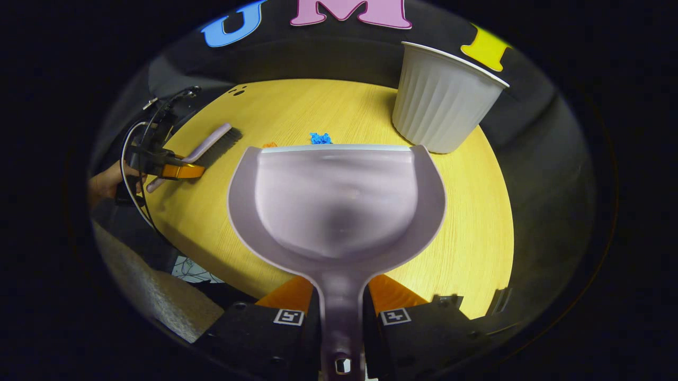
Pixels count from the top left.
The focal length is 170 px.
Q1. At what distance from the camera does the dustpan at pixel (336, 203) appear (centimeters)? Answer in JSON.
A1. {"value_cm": 17.6}

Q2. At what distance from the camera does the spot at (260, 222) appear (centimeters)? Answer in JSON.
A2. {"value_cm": 16.0}

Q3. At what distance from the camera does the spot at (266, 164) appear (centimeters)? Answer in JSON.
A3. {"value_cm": 18.4}

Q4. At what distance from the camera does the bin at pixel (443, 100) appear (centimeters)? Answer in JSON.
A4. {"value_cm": 18.3}

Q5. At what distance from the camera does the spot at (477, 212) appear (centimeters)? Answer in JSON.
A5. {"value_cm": 24.1}

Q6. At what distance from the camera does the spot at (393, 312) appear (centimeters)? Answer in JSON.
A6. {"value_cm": 6.3}

